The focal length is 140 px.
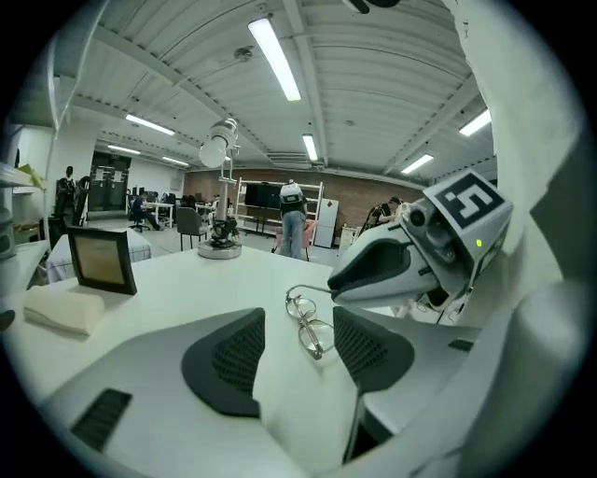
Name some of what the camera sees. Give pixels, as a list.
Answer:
- table (167,289)
- thin wire-rimmed glasses (315,334)

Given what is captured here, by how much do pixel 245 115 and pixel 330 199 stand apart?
3.402 meters

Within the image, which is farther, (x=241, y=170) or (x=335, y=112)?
(x=241, y=170)

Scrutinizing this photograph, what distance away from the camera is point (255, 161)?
4.792 meters

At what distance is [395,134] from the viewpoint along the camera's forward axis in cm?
218.5

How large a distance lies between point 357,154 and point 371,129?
1.288m

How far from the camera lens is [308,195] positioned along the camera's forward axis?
4.571m

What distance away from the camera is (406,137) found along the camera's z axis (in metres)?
2.129

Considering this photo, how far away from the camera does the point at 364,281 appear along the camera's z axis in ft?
0.414

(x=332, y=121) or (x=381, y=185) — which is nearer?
(x=332, y=121)

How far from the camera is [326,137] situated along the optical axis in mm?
2993

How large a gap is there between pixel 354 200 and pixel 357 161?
1250mm

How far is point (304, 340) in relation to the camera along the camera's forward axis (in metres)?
0.175

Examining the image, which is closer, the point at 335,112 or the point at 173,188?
the point at 335,112

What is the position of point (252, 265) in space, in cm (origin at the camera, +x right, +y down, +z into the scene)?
(-13.3, 8.7, 40.9)

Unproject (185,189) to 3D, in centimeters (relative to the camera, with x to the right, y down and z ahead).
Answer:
(-498.7, -214.0, 516.6)

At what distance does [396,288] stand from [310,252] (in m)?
3.535

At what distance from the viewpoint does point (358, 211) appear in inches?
174.25
